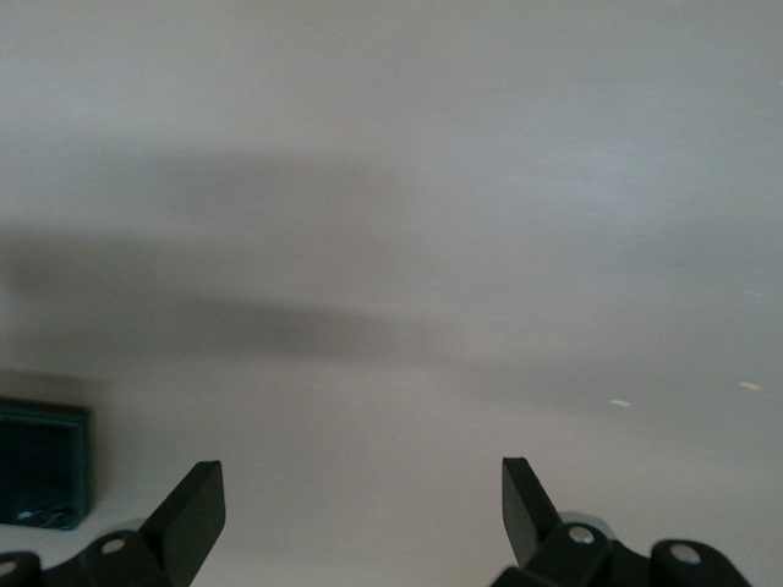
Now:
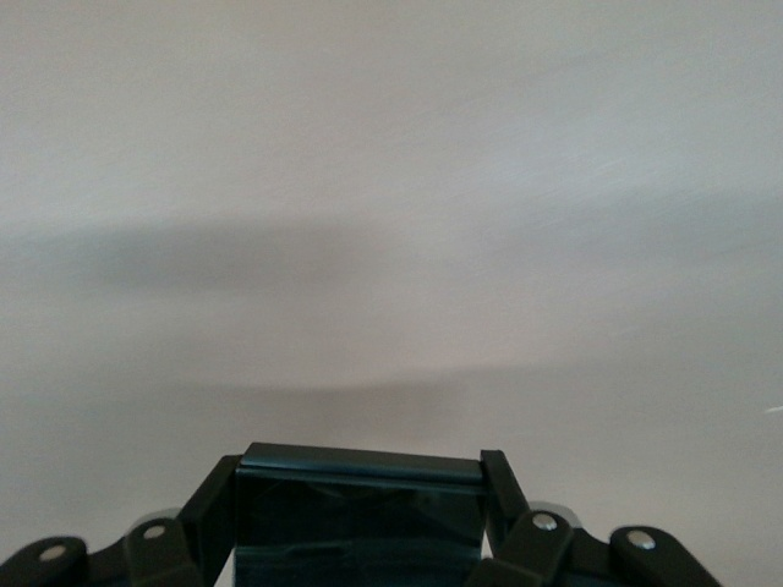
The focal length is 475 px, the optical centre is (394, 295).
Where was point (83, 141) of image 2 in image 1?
[94, 81]
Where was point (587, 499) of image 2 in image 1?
[452, 444]
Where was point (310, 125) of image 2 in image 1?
[277, 103]
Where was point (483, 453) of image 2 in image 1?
on the gripper
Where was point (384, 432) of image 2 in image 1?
[299, 359]
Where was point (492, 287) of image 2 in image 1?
[402, 262]
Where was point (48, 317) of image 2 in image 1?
[47, 217]
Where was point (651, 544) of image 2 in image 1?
on the gripper
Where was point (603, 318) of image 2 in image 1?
[489, 304]
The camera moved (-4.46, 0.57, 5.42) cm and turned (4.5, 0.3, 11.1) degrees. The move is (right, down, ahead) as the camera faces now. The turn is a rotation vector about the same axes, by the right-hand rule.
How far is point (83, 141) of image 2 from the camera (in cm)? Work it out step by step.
Same point in image 1: (94, 81)
Lens distortion: small
Without the rotation = (94, 81) rotated by (-4.5, -0.3, -11.1) degrees = (67, 183)
Parallax in y = 183 − 141 = 42 px
Pixels from centre = 183 − 295 = -112 px
Depth = (focal length × move down − pixels from centre × move ahead) / parallax = (475 × 0.57 − (-112) × 5.42) / 42 = (270.75 − (-607.04)) / 42 = 877.79 / 42 = 20.9 cm
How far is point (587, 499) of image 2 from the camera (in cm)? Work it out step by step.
Same point in image 1: (452, 444)
Lens distortion: small
Without the rotation = (452, 444) rotated by (-4.5, -0.3, -11.1) degrees = (483, 471)
Parallax in x = 483 − 587 = -104 px
Pixels from centre = 483 − 394 = 89 px
Depth = (focal length × move right − pixels from centre × move ahead) / parallax = (475 × (-4.46) − 89 × 5.42) / (-104) = (-2118.5 − 482.38) / (-104) = -2600.88 / (-104) = 25.0 cm
